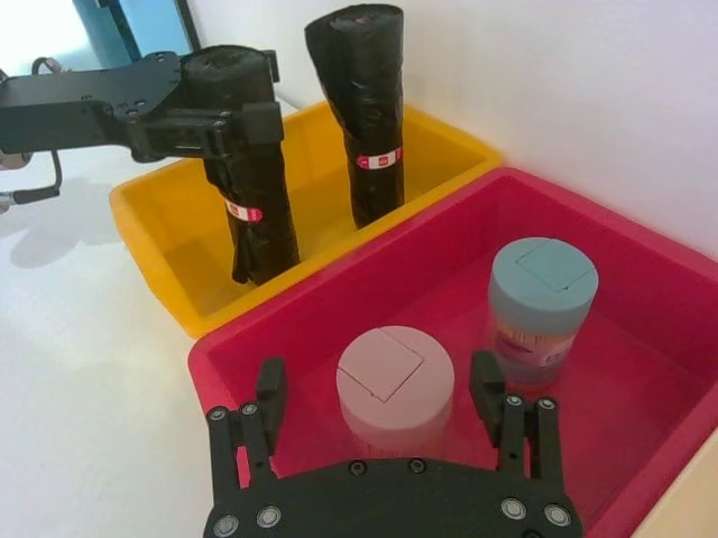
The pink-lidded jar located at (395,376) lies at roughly 184 mm from the camera.
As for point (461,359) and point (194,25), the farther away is point (194,25).
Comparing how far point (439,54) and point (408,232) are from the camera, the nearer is point (408,232).
